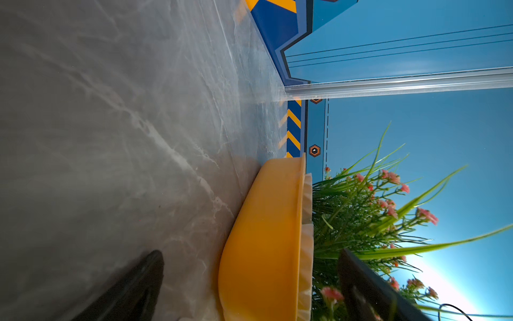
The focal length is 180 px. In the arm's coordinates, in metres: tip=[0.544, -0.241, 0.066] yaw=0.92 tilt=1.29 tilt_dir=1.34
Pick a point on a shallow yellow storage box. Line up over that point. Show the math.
Shallow yellow storage box: at (268, 252)
Where the gripper would land: (174, 244)
Error right in the picture ≈ 0.053 m
Error up in the picture ≈ -0.027 m
Picture right, in the arm's axes = (cos(yaw), sin(yaw)) = (cos(0.92), sin(0.92)) = (0.606, 0.796)
Picture up, in the arm's axes = (-sin(yaw), cos(yaw)) = (-0.796, 0.606)
Move = error right * picture right + error up * picture up = 0.053 * (0.606, 0.796) + (-0.027) * (-0.796, 0.606) = (0.054, 0.026) m
Target = tip + move = (0.544, -0.241) + (0.054, 0.026) = (0.598, -0.215) m
Length of the move = sqrt(0.054^2 + 0.026^2) = 0.060 m
Lined up before the move (within 0.02 m)? 0.060 >= 0.02, so no
